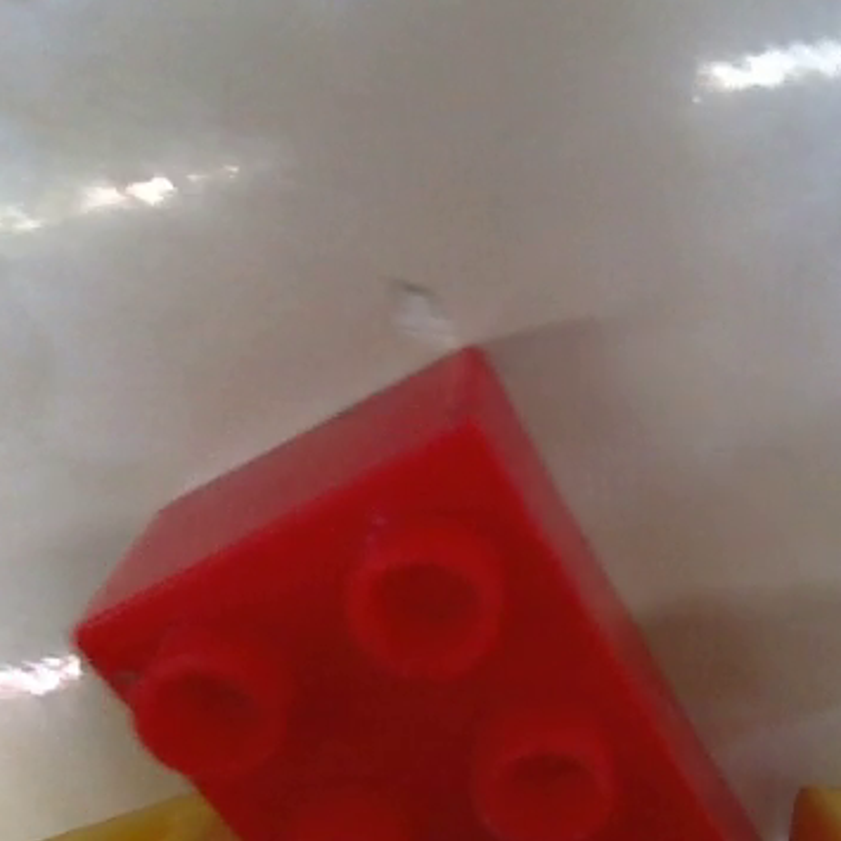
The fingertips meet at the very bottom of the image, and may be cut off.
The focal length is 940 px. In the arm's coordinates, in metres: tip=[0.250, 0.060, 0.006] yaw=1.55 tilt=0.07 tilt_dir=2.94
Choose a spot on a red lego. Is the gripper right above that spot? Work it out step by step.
Red lego: pixel (368, 636)
Going straight down, the gripper lands at: (530, 833)
Offset right in the image ≈ -0.011 m
Offset up in the image ≈ 0.034 m
Image right, in the arm's axes = (cos(yaw), sin(yaw)) = (cos(1.55), sin(1.55)) = (0.021, 1.000)
Image up, in the arm's axes = (-sin(yaw), cos(yaw)) = (-1.000, 0.021)
Move = offset right · image right + offset up · image up = -0.011 · (0.021, 1.000) + 0.034 · (-1.000, 0.021) = (-0.034, -0.010) m
Goal = tip + move = (0.250, 0.060) + (-0.034, -0.010) = (0.216, 0.050) m
Length of the move = √((-0.034)² + (-0.010)²) = 0.035 m
Lined up (within 0.02 m)? 0.035 ≥ 0.02, so no
